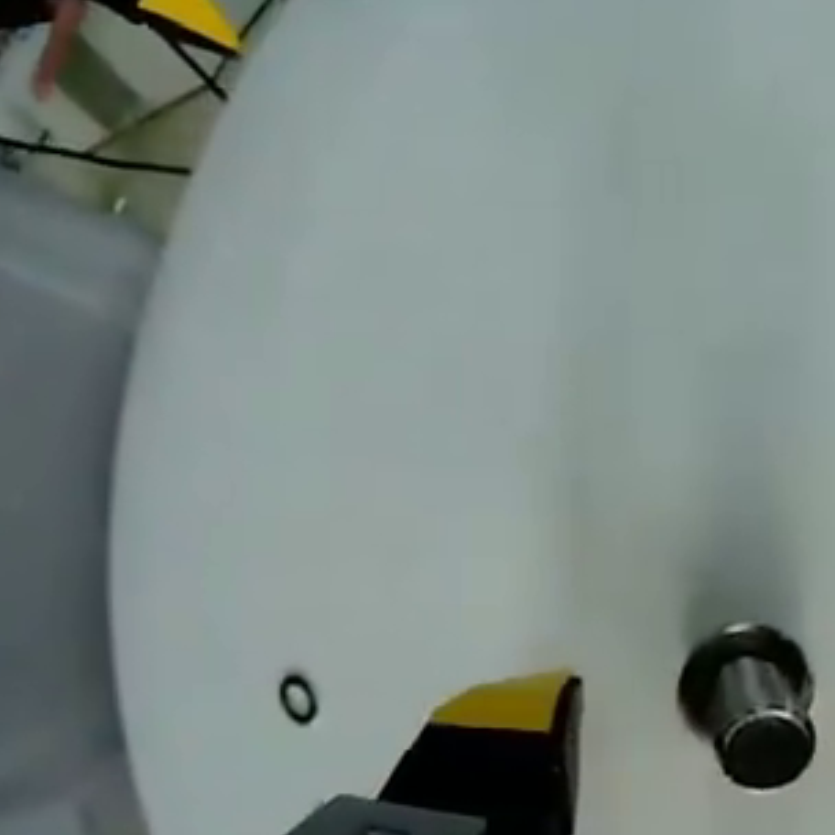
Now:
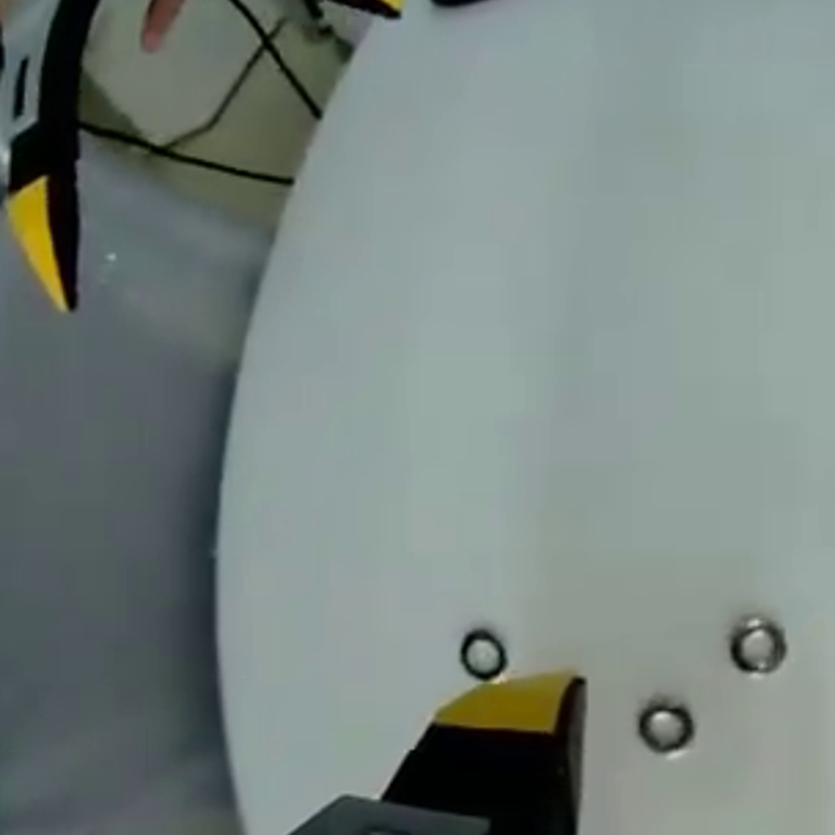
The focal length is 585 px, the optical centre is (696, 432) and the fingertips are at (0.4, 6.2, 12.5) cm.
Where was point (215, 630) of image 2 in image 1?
[110, 632]
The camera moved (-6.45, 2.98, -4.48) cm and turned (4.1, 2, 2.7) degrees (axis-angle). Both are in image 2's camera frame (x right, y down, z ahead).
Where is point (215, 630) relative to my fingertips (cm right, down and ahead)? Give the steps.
In image 1: (110, 632)
Lens distortion: too large to triangulate
Estimated depth ≈ 18.7 cm
Right of the camera ≈ -21.9 cm
Down from the camera ≈ 9.0 cm
From the fingertips = (right, down, depth) - fingertips = (-21.9, 9.0, 18.7) - (0.4, 6.2, 12.5) = (-22.3, 2.8, 6.2) cm
Between the fingers? no
